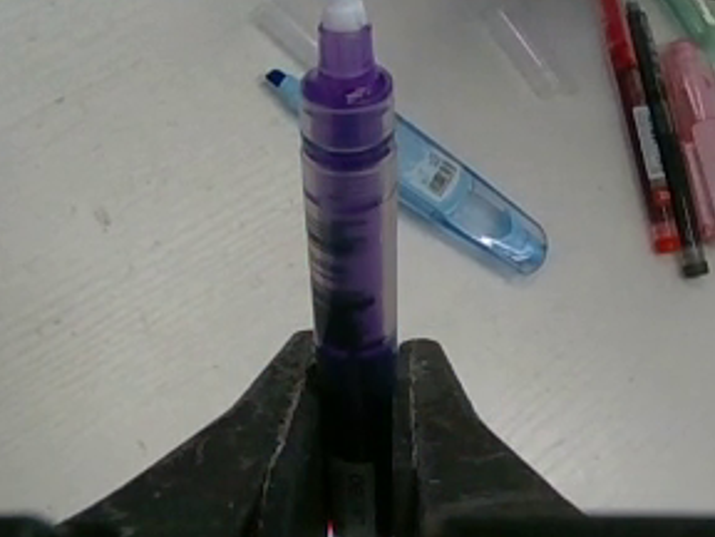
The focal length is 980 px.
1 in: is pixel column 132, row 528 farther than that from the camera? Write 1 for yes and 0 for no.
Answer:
1
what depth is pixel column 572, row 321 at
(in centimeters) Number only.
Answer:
35.9
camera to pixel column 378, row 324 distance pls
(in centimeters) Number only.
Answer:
11.3
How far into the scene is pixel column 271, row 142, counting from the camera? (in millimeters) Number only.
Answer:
339
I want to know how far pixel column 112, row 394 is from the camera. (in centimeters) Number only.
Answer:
30.7
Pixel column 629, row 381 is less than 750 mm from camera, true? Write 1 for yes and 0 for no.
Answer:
1
